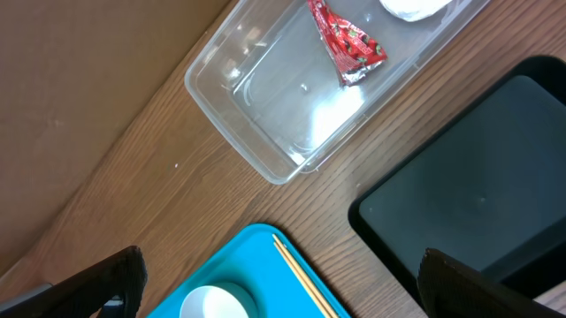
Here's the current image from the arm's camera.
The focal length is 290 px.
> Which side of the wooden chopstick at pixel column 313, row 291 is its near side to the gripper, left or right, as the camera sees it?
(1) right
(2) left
2
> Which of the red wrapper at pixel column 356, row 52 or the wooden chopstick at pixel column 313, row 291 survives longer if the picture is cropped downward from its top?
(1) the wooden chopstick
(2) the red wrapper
1
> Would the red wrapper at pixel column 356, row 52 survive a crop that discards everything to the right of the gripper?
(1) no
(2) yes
1
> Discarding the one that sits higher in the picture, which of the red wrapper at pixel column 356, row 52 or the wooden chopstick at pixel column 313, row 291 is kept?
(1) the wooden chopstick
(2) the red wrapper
1
